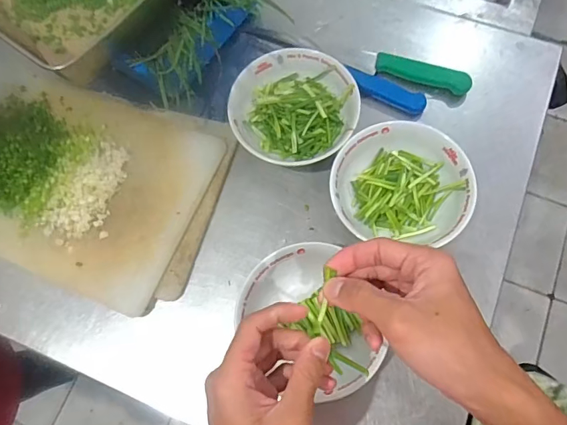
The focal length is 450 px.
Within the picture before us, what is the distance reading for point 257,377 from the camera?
330mm

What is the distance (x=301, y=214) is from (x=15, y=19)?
39.3cm

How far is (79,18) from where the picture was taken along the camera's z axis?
51.1 centimetres

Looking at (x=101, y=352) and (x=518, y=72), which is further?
(x=518, y=72)

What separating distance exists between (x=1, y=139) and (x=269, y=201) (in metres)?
0.328

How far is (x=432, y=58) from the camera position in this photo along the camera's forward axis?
59.6 centimetres

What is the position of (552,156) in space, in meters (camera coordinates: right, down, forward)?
(0.875, -0.184, 1.447)

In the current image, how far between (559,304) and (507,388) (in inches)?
48.64

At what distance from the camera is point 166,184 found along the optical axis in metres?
0.534

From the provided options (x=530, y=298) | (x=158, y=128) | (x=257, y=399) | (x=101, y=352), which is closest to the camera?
(x=257, y=399)

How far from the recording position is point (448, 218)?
487 mm

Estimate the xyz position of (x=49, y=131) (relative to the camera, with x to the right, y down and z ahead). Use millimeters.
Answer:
(-285, -99, 552)

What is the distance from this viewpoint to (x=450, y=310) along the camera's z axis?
0.273 meters

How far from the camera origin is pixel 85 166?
0.527 m

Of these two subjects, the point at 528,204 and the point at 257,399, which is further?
the point at 528,204

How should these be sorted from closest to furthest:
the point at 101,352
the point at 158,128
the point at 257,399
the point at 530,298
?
the point at 257,399 → the point at 101,352 → the point at 158,128 → the point at 530,298

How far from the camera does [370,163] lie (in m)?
0.526

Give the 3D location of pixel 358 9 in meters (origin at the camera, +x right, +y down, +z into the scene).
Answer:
(0.104, -0.281, 0.617)

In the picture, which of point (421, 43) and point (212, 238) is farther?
point (421, 43)

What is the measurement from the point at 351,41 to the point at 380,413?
18.14 inches

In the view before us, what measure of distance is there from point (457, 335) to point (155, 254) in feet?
1.131

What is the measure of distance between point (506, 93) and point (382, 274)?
0.368 meters

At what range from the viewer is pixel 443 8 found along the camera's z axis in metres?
0.614
